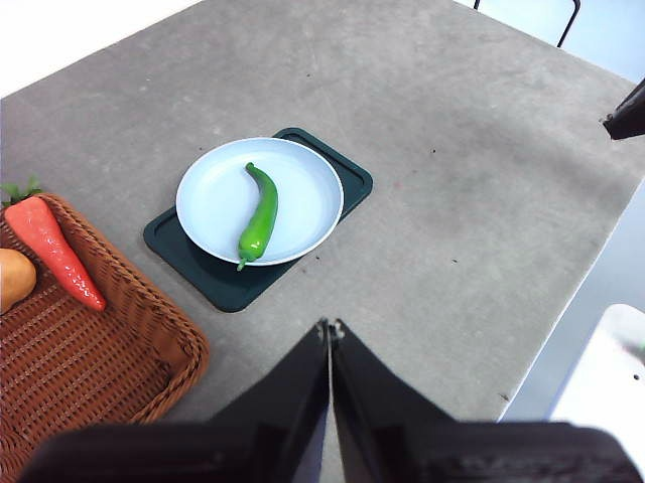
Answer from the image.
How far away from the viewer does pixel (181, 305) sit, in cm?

~50.3cm.

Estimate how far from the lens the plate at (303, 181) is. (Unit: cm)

~61.1cm.

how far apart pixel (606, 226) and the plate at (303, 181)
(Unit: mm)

~397mm.

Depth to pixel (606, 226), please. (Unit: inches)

~23.5in.

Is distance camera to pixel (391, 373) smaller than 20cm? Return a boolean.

True

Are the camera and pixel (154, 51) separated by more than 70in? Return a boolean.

False

